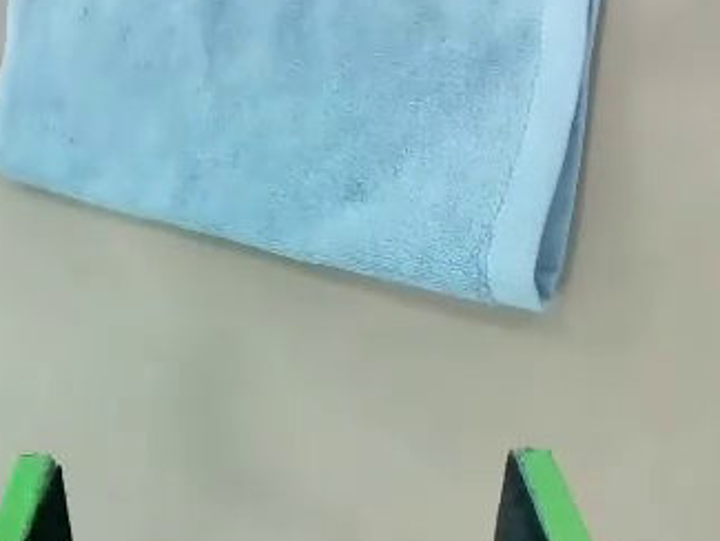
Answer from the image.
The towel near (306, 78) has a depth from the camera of 14.2 in.
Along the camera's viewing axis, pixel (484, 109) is 12.5 in out.
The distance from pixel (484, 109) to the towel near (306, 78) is 3.5 in.
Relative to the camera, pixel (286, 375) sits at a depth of 15.3 in.
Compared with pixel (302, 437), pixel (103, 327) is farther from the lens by 2.5 in.
